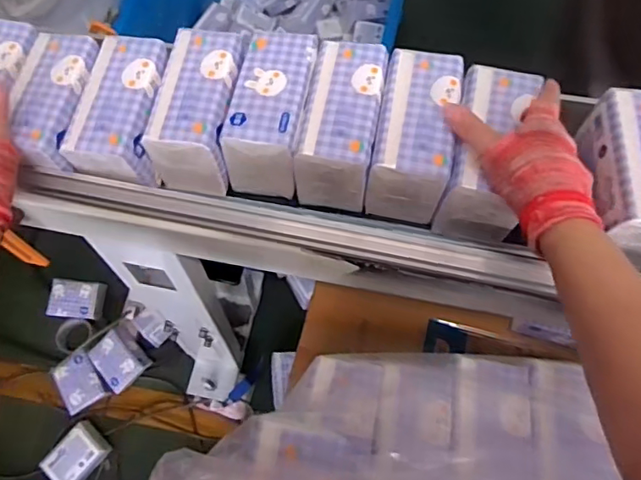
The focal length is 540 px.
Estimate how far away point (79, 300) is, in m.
1.304
